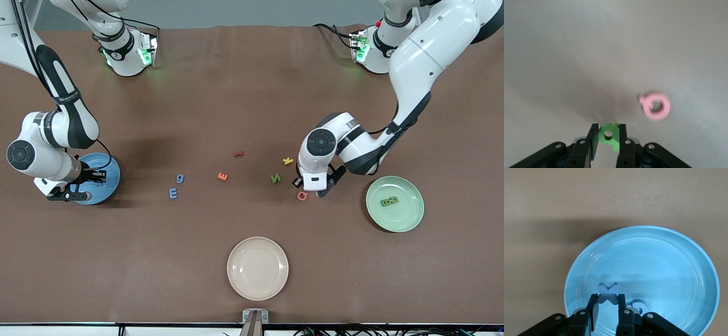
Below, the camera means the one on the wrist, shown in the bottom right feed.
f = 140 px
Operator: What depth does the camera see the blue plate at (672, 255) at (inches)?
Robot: 6.9 in
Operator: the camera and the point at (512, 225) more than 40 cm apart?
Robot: No
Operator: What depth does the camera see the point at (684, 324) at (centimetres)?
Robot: 19.6 cm
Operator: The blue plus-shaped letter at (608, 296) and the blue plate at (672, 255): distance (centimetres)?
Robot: 9.5 cm
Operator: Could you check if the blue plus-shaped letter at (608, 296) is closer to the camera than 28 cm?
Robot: Yes
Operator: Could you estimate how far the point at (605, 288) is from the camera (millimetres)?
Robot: 150 mm
